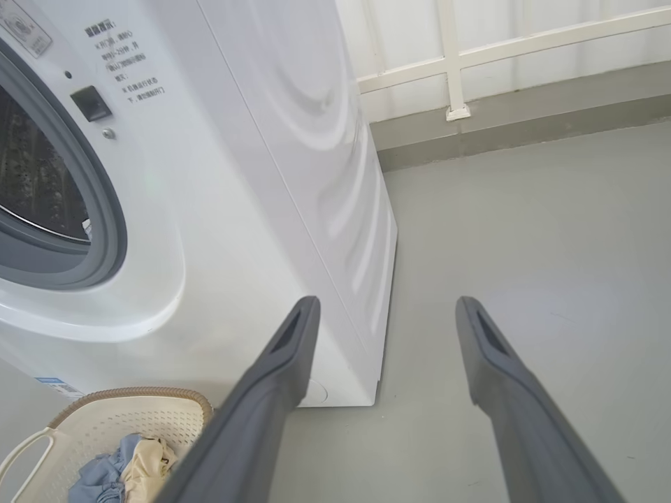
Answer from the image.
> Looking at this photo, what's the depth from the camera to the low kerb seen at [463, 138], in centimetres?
That's 82.4 cm.
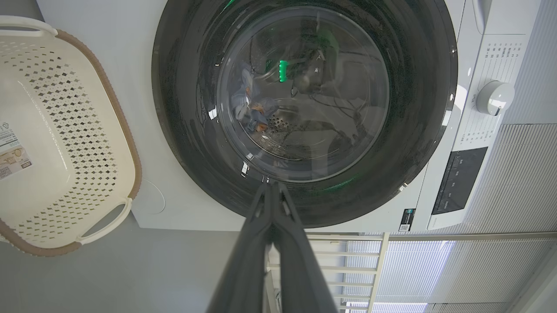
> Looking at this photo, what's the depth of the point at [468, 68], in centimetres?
That's 29.4 cm.
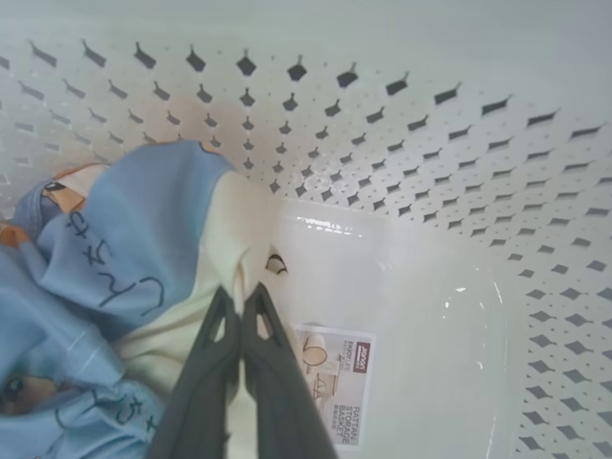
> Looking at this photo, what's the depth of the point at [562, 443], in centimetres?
That's 14.5 cm.
